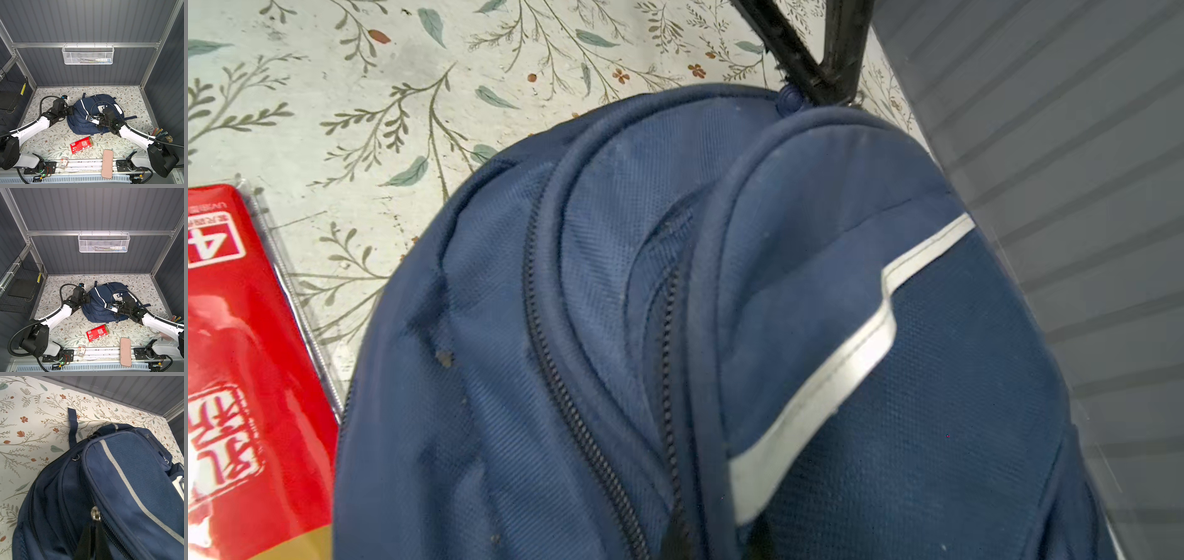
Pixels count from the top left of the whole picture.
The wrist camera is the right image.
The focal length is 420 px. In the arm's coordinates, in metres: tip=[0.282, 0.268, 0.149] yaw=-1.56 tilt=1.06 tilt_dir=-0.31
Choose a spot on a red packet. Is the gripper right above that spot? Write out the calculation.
Red packet: pixel (218, 369)
Where the gripper would land: (573, 516)
Error right in the picture ≈ -0.141 m
Error up in the picture ≈ 0.046 m
Picture right, in the arm's axes = (cos(yaw), sin(yaw)) = (cos(-1.56), sin(-1.56)) = (0.011, -1.000)
Picture up, in the arm's axes = (-sin(yaw), cos(yaw)) = (1.000, 0.011)
Move = error right * picture right + error up * picture up = -0.141 * (0.011, -1.000) + 0.046 * (1.000, 0.011) = (0.044, 0.142) m
New position = tip + move = (0.282, 0.268) + (0.044, 0.142) = (0.326, 0.410) m
Length of the move = sqrt(0.044^2 + 0.142^2) = 0.149 m
Lined up (within 0.02 m)? 0.149 >= 0.02, so no
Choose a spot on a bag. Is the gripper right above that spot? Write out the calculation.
Bag: pixel (545, 357)
Where the gripper would land: (573, 516)
Error right in the picture ≈ -0.039 m
Error up in the picture ≈ 0.032 m
Picture right, in the arm's axes = (cos(yaw), sin(yaw)) = (cos(-1.56), sin(-1.56)) = (0.011, -1.000)
Picture up, in the arm's axes = (-sin(yaw), cos(yaw)) = (1.000, 0.011)
Move = error right * picture right + error up * picture up = -0.039 * (0.011, -1.000) + 0.032 * (1.000, 0.011) = (0.032, 0.039) m
New position = tip + move = (0.282, 0.268) + (0.032, 0.039) = (0.314, 0.307) m
Length of the move = sqrt(0.032^2 + 0.039^2) = 0.050 m
Lined up (within 0.02 m)? 0.050 >= 0.02, so no
